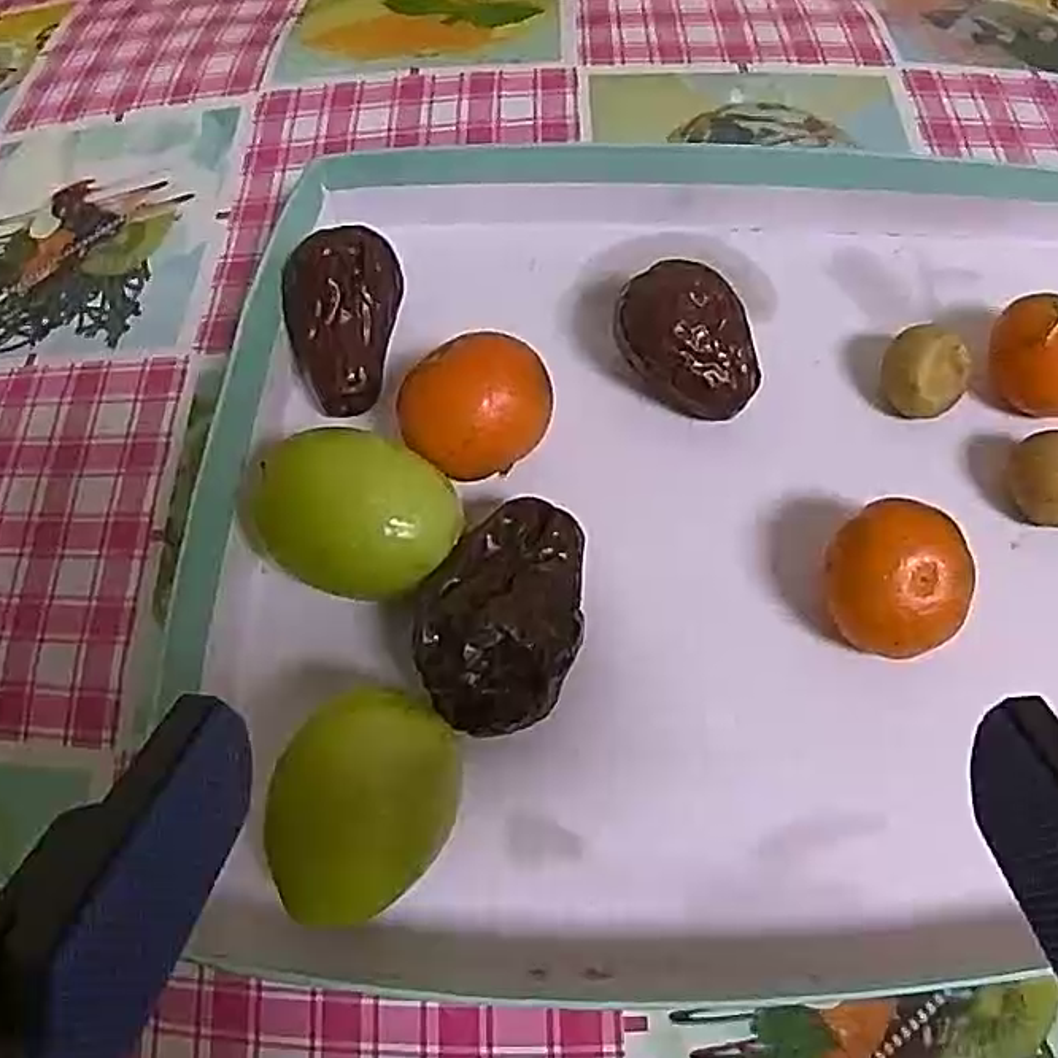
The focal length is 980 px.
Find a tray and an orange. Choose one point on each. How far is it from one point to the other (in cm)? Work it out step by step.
Tray: pixel (736, 815), depth ≈ 20.9 cm
Orange: pixel (904, 571), depth ≈ 21.3 cm
Offset across the image ≈ 6.8 cm
Depth offset = 21.3 - 20.9 = 0.4 cm
Distance = sqrt(offset across the image^2 + depth offset^2) = sqrt(6.8^2 + 0.4^2) = 6.8 cm
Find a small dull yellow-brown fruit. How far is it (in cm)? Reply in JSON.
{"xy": [1054, 477], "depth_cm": 23.5}
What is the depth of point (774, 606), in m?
0.238
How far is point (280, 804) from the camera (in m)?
0.187
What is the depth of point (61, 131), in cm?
34.7
